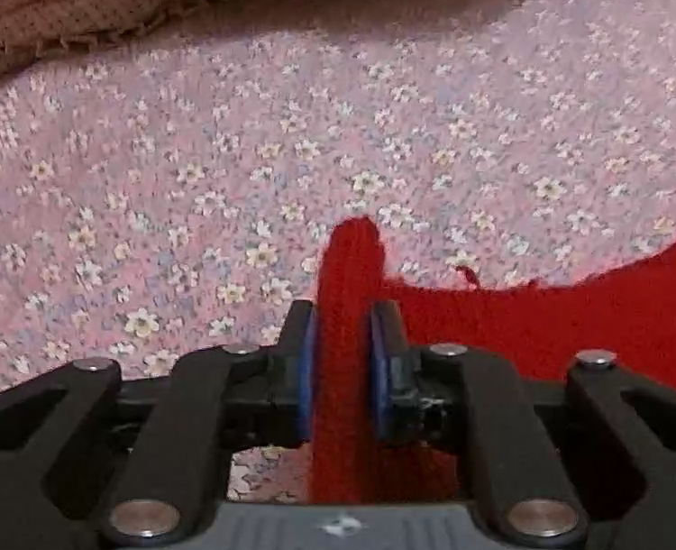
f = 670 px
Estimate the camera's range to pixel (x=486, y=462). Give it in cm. 7.5 centimeters
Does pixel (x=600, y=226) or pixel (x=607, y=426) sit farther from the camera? pixel (x=600, y=226)
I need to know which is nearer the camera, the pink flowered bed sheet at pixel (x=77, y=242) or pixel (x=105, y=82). the pink flowered bed sheet at pixel (x=77, y=242)
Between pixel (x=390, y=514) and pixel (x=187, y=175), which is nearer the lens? pixel (x=390, y=514)
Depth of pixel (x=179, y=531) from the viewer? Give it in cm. 6.3 centimeters
